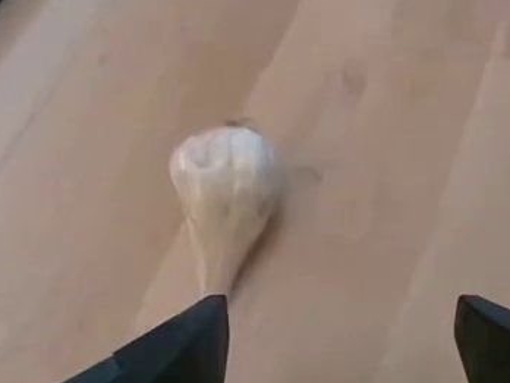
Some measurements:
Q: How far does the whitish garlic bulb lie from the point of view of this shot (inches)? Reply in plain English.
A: Maybe 6.4 inches.
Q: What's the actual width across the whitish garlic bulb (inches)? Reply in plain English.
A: I'd say 1.4 inches.
